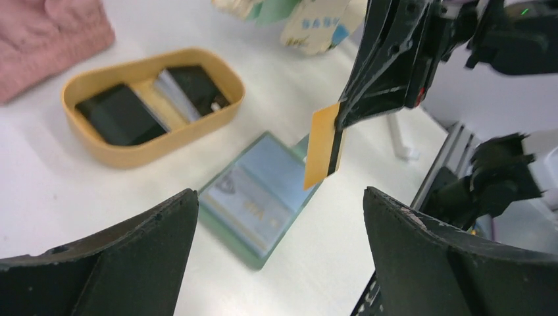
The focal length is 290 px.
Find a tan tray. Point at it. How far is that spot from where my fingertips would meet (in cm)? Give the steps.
Where the fingertips would meet: pixel (279, 194), depth ~ 14.9 cm
Tan tray: pixel (136, 74), depth ~ 32.3 cm
Ahead = object depth - fingertip depth = 32.3 - 14.9 = 17.4 cm
Right of the fingertips ~ -16.6 cm
Down from the fingertips ~ -11.6 cm
Total distance = sqrt(ahead**2 + right**2 + down**2) = sqrt(17.4**2 + (-16.6)**2 + (-11.6)**2) = 26.7 cm
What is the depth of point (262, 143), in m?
0.368
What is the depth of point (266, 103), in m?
0.427
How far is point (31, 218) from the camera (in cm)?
23.3
